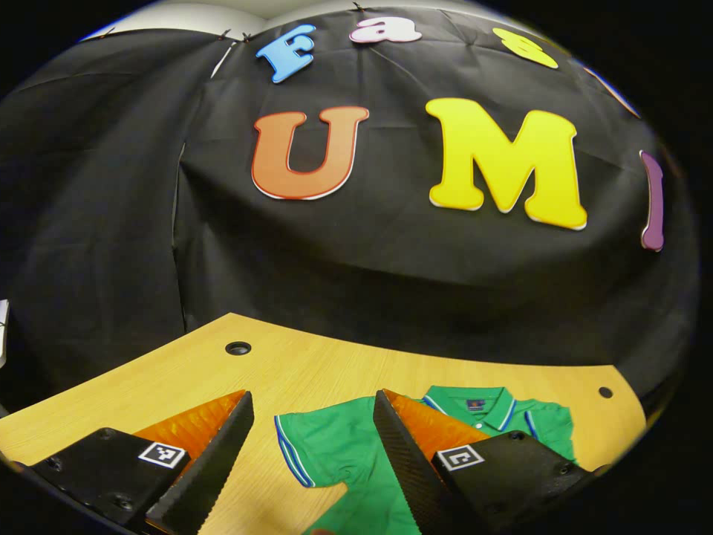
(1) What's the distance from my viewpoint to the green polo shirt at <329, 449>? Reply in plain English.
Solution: The green polo shirt at <329, 449> is at a depth of 20.7 cm.
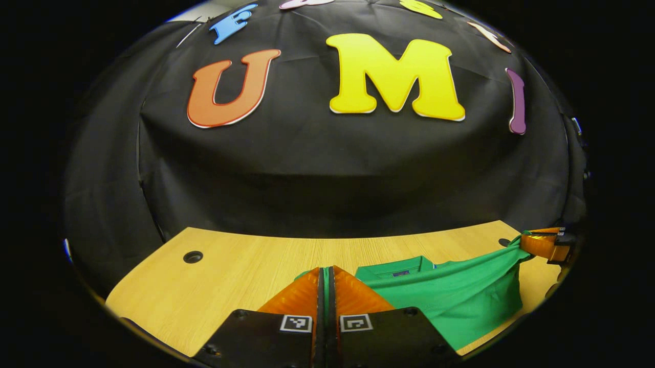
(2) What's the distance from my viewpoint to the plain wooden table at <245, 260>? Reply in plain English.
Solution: The plain wooden table at <245, 260> is at a depth of 27.7 cm.
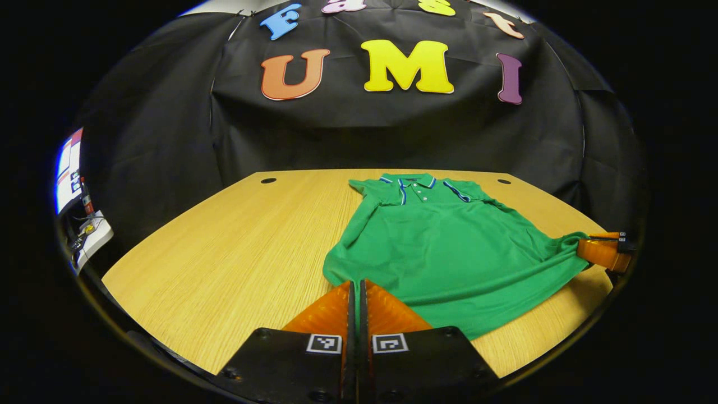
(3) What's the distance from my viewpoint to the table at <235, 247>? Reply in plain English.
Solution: The table at <235, 247> is at a depth of 22.7 cm.
